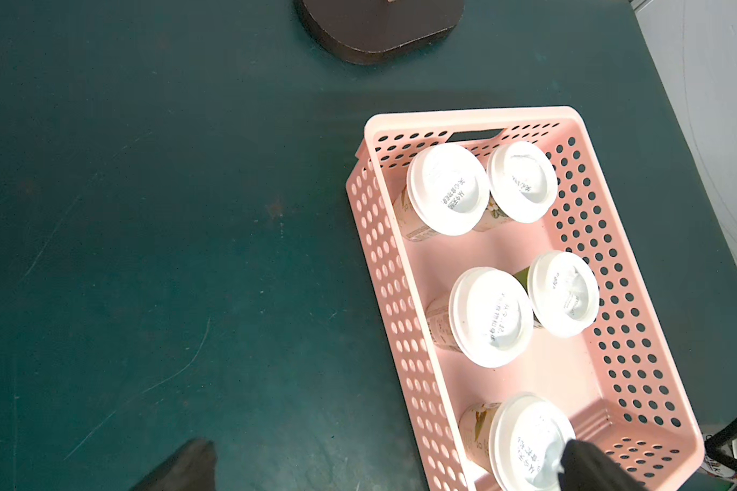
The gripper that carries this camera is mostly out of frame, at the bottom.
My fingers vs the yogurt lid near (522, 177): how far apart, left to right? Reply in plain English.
To line the gripper up with the yogurt lid near (522, 177), it needs to move 12 cm to the right.
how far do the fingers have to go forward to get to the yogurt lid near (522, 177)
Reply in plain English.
Along the tool axis, the yogurt lid near (522, 177) sits beyond the tool tip by 26 cm.
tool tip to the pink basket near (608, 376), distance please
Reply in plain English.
The distance separating the pink basket near (608, 376) from the fingertips is 39 cm.
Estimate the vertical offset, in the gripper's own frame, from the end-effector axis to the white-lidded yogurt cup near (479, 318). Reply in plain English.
The TCP, moving up or down in the gripper's own frame to center on the white-lidded yogurt cup near (479, 318), needs to go 7 cm down.
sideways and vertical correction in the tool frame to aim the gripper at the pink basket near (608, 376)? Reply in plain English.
The sideways and vertical offset from the gripper's axis to the pink basket near (608, 376) is 24 cm to the right and 20 cm down.
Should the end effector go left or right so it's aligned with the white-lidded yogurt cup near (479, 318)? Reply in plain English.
The side of the gripper that the white-lidded yogurt cup near (479, 318) is on is the right.
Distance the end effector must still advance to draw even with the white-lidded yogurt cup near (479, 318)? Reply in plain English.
The gripper's remaining advance to be level with the white-lidded yogurt cup near (479, 318) is 16 cm.
